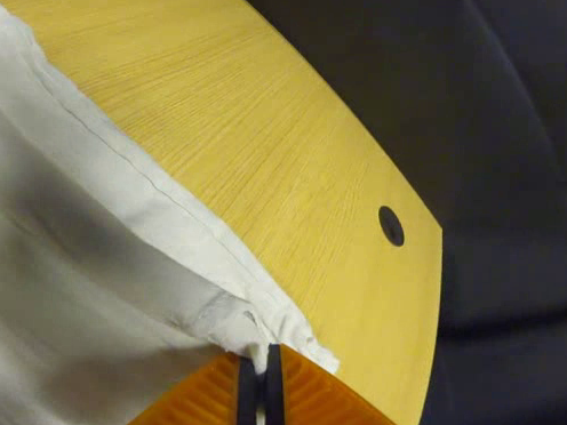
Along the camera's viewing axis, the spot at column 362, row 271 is 13.8 inches out.
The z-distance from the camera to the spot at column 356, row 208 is 15.3 inches.
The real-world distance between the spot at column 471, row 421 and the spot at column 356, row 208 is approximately 21.0 inches.
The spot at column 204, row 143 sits 10.3 inches from the camera.
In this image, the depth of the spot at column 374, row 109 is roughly 18.4 inches.
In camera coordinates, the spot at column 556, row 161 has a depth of 15.1 inches.
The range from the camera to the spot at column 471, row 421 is 20.0 inches.
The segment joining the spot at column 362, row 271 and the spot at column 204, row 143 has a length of 8.0 inches.
